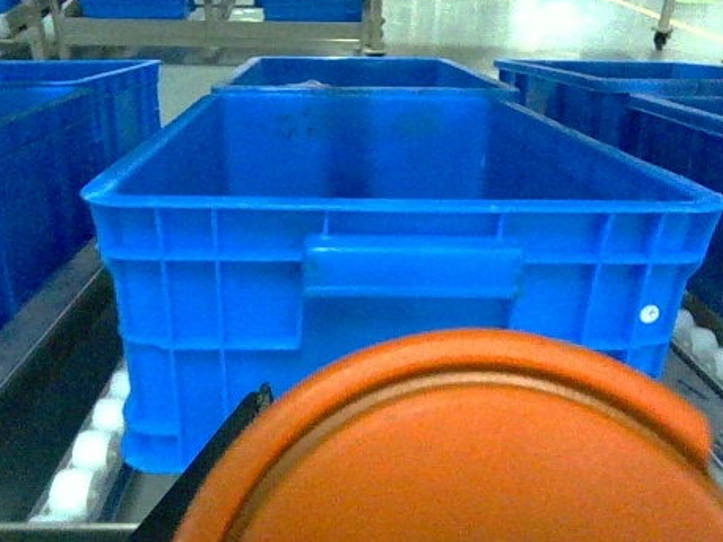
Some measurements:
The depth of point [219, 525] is 8.0 cm.
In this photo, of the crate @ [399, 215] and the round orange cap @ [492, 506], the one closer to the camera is the round orange cap.
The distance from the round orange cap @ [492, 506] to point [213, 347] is 25.8 cm.
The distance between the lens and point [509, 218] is 30.6 cm.
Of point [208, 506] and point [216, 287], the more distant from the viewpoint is point [216, 287].
